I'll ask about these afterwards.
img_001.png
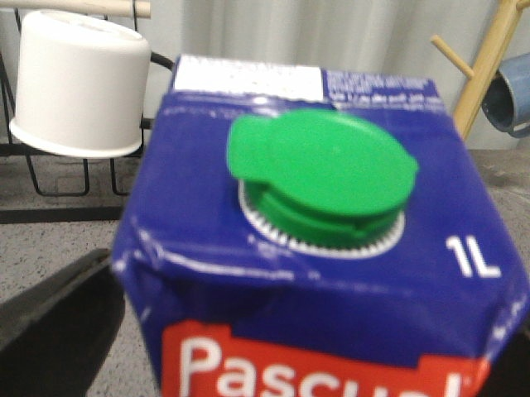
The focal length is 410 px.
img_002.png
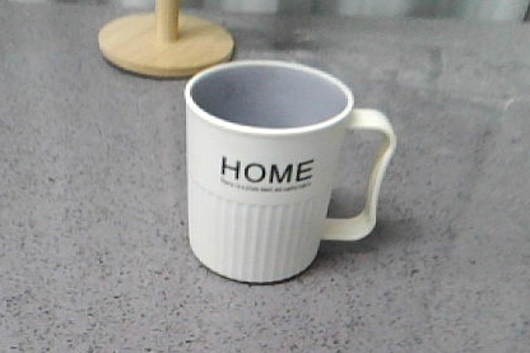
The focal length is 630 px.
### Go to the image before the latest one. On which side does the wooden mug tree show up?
right

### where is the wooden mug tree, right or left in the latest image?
left

